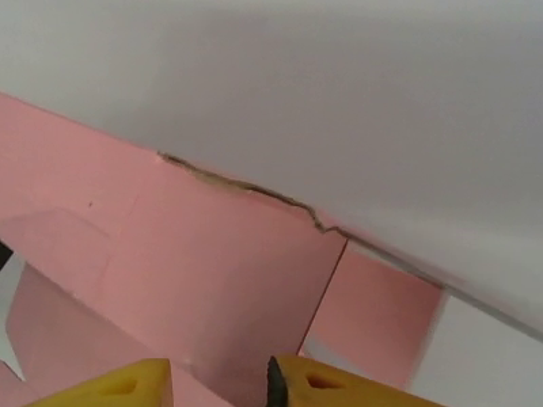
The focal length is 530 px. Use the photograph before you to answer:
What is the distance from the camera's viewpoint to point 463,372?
0.285 meters

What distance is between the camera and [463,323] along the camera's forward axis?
29.1cm

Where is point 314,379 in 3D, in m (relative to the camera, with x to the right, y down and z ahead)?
(0.006, 0.027, 0.085)

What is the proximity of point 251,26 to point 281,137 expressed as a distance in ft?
0.295

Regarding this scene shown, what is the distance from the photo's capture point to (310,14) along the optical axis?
364mm

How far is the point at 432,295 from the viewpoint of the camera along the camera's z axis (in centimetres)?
29.7

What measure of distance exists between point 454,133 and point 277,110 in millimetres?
109

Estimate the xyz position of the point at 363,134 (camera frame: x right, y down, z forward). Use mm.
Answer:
(56, -42, 332)

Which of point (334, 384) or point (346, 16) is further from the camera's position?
point (346, 16)

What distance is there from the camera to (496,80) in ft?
1.060

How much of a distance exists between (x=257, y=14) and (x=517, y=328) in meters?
0.256

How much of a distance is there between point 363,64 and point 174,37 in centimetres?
14.0

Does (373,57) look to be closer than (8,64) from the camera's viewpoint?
Yes

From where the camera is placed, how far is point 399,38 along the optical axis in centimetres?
34.4

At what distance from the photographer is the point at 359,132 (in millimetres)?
333

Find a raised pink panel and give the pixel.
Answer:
(163, 253)

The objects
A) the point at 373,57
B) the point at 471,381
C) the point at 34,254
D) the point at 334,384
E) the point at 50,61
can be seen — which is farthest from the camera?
the point at 50,61

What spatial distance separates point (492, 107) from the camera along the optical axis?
1.048 feet
